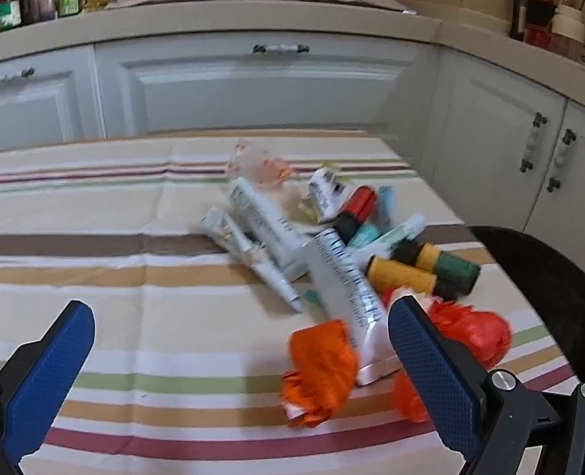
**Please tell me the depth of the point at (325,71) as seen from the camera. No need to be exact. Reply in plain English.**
Its depth is about 74 cm.

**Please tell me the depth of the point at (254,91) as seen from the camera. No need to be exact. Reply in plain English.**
Its depth is about 73 cm.

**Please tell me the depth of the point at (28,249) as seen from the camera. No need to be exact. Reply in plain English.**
Its depth is about 25 cm.

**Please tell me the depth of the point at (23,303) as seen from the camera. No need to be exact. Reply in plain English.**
Its depth is about 21 cm.

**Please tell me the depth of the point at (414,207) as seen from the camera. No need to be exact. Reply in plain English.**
Its depth is about 35 cm.

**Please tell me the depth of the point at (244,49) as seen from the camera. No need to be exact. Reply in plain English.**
Its depth is about 67 cm.

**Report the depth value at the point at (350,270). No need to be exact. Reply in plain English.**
23 cm, roughly.

